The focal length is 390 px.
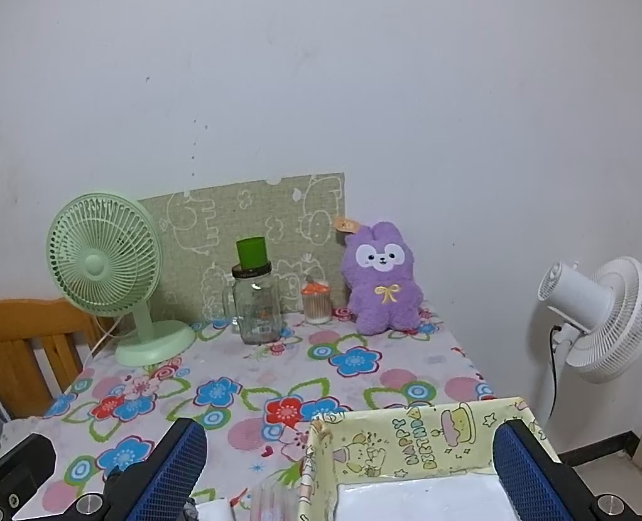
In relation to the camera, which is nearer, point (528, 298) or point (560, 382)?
point (528, 298)

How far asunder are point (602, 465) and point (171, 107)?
1.711 m

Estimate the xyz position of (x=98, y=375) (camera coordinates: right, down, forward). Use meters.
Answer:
(-0.422, 0.198, 0.615)

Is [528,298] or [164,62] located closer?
[164,62]

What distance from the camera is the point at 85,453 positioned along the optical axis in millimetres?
405

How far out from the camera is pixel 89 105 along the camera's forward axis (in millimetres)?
691

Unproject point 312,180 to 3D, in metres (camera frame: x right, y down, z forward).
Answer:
(-0.018, -0.160, 0.760)

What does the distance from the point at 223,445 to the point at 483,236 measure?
0.665 meters

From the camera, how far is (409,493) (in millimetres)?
309

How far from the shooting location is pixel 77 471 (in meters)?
0.370

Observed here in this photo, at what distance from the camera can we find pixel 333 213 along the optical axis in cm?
77.7

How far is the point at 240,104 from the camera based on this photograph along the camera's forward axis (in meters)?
0.717

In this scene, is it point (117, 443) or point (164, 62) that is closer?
point (117, 443)

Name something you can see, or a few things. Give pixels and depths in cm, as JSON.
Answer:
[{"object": "white floor fan", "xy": [600, 317], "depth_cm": 63.2}, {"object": "yellow birthday-print box", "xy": [415, 509], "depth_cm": 29.1}]

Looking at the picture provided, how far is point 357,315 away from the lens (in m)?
0.692

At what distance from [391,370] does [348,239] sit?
29.2 centimetres

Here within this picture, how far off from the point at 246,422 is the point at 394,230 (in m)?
0.469

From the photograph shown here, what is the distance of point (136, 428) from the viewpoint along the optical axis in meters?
0.462
